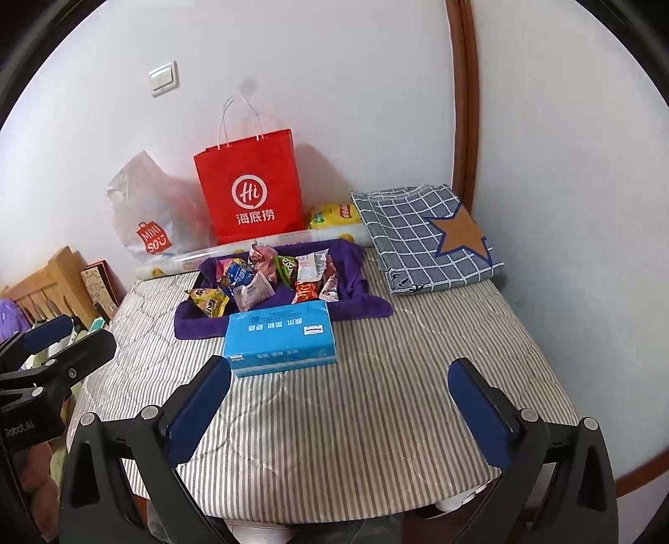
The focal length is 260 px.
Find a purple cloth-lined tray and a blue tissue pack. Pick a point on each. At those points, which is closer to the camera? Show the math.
Purple cloth-lined tray: at (356, 303), depth ~ 41.5 cm
Blue tissue pack: at (279, 339), depth ~ 33.4 cm
Comparison: 33.4 < 41.5
Closer to the camera: blue tissue pack
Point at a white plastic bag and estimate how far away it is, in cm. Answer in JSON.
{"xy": [161, 218], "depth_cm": 49.4}
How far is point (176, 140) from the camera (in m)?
0.515
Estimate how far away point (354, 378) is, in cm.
34.4
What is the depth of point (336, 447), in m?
0.269
